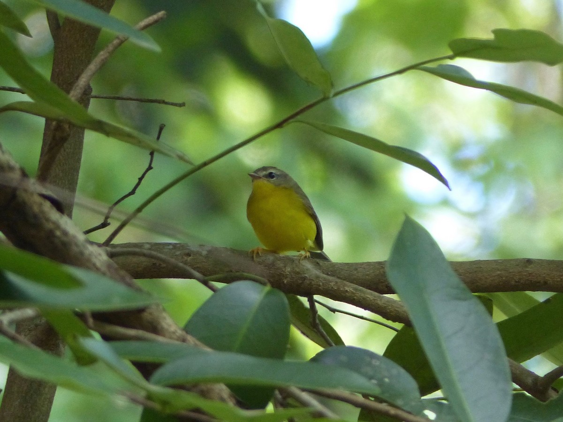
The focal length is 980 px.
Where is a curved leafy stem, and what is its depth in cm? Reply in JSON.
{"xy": [260, 135], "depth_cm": 88.9}
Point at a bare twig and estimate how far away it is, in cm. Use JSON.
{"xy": [133, 334], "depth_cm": 69.1}
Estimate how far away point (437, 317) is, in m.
0.74
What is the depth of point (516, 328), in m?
0.99
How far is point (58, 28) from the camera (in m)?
1.19
